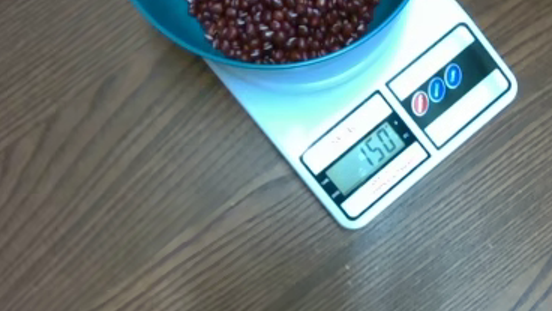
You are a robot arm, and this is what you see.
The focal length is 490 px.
- For the log: distance between the point at 254,191 and the point at 212,242, in cm? No need to be exact. Answer in JSON.
- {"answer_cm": 4}
- Along the viewing direction, how far away is the point at 66,138, in cm? No need to be exact. Answer in JSON.
- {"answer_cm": 35}
- Where along the depth axis is the point at 212,242, counting from the camera, in cm? No need to be exact. Answer in JSON.
- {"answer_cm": 33}
- distance from camera to the point at 254,191, in cm? No need to be exact. Answer in JSON.
- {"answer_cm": 33}
- What depth does the camera see the point at 87,290 at, in cm? No need to be exact. Answer in JSON.
- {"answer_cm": 34}
- depth from camera for the point at 204,218
(in cm) No need to be exact. Answer in JSON.
- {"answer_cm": 33}
- What's the camera depth reading for the point at 522,278, in cm? No need to be exact. Answer in JSON.
- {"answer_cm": 31}
- Say whether the point at 182,126 is located less than 20 cm from the camera that shot this. Answer in JSON.
- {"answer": false}
